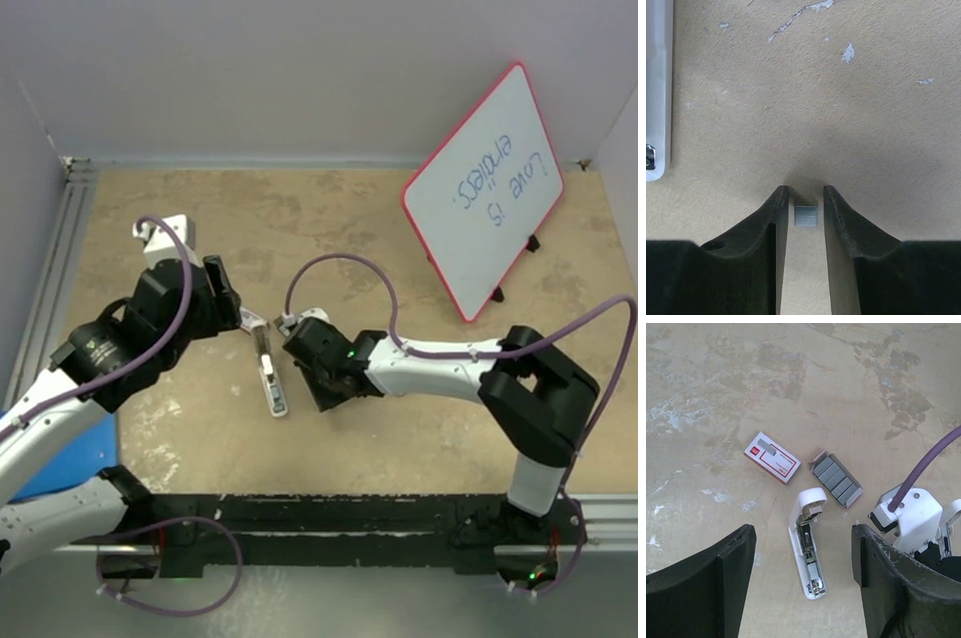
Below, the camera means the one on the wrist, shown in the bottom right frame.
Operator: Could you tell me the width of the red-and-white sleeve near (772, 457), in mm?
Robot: 37 mm
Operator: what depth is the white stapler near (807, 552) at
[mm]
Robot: 358 mm
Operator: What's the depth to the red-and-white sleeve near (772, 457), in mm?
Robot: 374 mm
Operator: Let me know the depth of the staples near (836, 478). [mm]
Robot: 405 mm
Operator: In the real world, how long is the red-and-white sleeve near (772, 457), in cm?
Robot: 7.0 cm
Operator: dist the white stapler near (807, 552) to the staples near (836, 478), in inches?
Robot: 4.5 in
